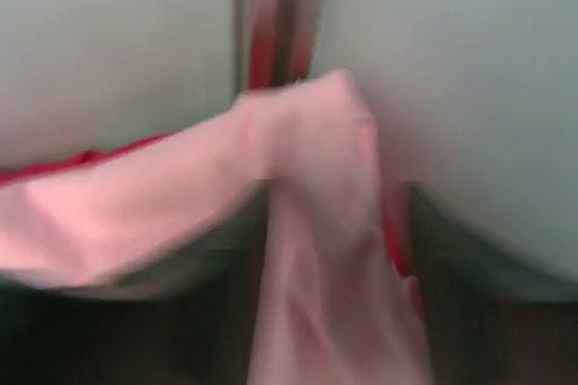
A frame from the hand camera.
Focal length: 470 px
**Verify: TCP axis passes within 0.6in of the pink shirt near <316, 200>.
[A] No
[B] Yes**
A

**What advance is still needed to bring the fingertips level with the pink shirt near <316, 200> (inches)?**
0.6in

